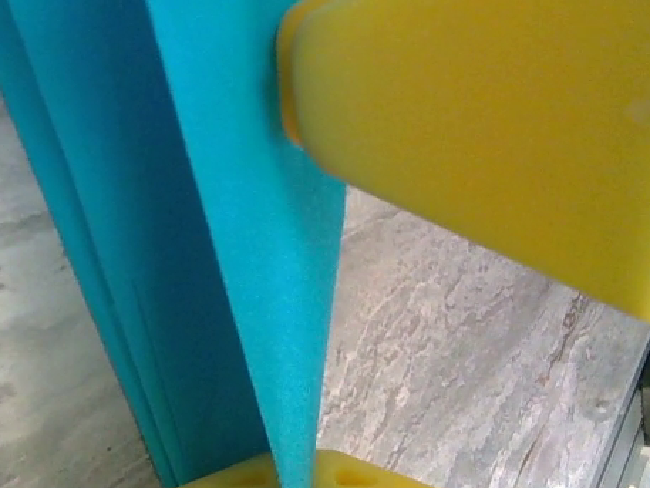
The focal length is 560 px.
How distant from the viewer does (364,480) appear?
78 mm

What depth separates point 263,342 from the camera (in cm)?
6.3

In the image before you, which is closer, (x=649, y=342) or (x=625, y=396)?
(x=625, y=396)

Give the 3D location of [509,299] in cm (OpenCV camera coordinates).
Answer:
(5.4, 1.7, 16.8)

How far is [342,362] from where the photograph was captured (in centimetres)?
10.9

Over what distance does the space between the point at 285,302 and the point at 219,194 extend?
1.8 centimetres

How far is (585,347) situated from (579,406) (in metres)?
0.02

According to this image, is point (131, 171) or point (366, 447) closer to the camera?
point (131, 171)

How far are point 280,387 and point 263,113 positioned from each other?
3.2 cm

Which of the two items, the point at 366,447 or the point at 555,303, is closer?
the point at 366,447

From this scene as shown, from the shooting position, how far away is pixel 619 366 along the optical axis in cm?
27.2

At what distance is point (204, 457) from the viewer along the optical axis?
7.8 cm

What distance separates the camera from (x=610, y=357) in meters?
0.26

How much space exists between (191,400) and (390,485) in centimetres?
3.0

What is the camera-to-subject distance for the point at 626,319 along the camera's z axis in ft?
0.90

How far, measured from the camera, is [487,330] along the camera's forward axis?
15.8 cm

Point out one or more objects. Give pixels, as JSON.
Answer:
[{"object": "folded cyan paper", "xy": [211, 215]}]

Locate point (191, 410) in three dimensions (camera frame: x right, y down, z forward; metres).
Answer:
(-0.018, 0.023, 0.075)
